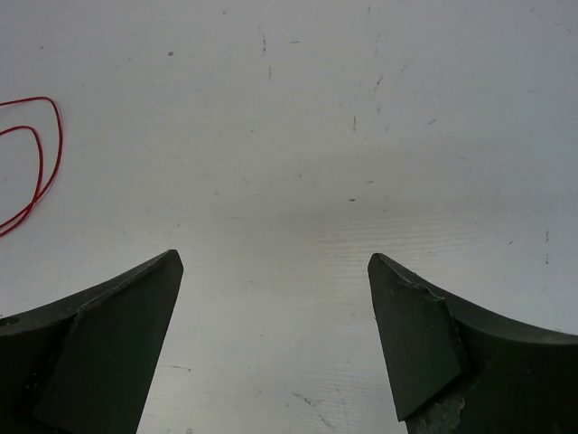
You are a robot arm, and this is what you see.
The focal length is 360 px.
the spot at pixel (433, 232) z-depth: 26.8 cm
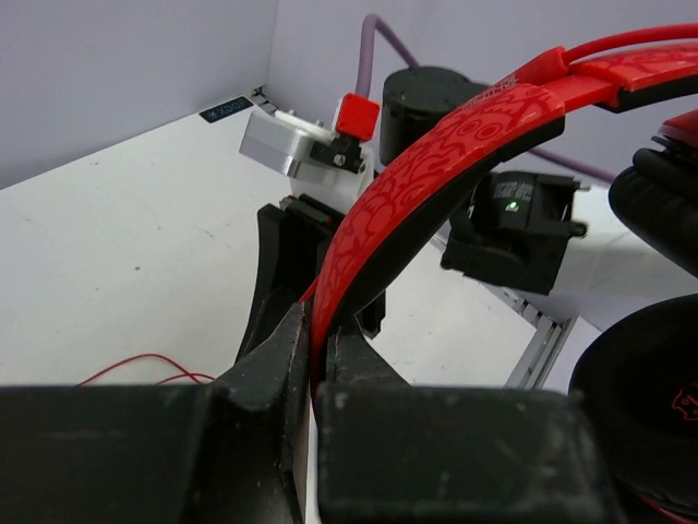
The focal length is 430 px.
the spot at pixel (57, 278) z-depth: 53.8 cm
